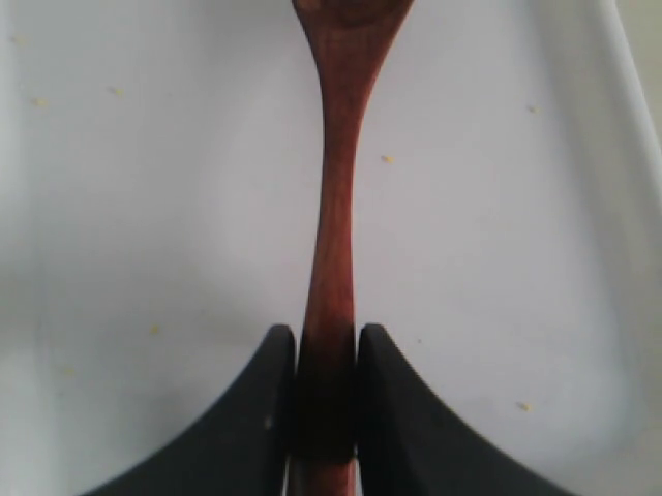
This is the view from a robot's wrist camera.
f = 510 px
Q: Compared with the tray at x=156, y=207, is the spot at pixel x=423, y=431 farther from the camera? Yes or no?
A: no
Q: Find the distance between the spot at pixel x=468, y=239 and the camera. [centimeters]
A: 15.0
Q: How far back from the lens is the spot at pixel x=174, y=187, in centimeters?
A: 14.8
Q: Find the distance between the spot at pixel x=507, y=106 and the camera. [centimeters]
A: 15.8
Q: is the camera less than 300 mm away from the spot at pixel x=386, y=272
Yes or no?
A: yes
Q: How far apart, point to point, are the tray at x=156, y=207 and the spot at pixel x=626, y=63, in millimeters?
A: 144
